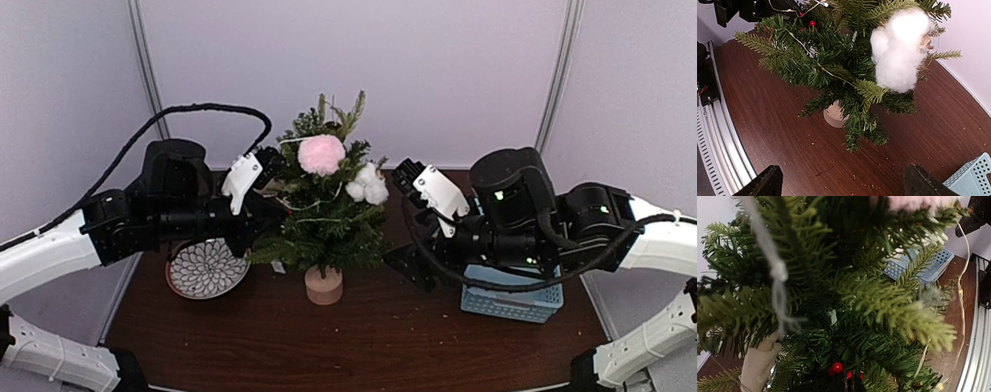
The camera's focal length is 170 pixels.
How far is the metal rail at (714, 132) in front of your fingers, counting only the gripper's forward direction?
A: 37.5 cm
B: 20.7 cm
B: 20.7 cm
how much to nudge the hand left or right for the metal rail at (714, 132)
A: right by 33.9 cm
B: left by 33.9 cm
B: left by 33.9 cm
